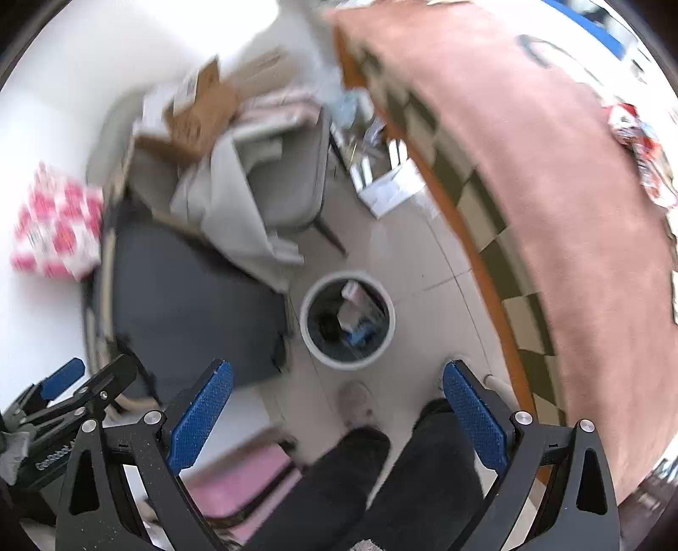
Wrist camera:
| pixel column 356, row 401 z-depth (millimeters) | 819 |
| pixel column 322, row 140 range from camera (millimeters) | 557 |
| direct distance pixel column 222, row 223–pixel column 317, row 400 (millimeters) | 691 |
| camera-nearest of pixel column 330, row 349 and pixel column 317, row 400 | pixel column 330, row 349 |
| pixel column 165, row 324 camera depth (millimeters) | 452 |
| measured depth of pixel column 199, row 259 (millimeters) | 572 |
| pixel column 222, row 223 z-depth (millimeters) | 536 |
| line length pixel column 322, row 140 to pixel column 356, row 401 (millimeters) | 787 |
